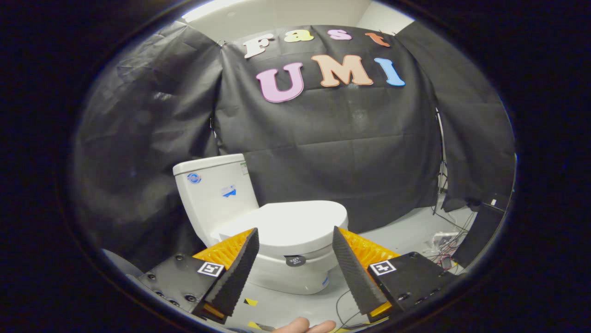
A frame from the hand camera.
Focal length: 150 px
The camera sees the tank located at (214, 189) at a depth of 20.6 inches.
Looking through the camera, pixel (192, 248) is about 20.6 inches away.
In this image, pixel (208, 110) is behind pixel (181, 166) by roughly 14.3 inches.
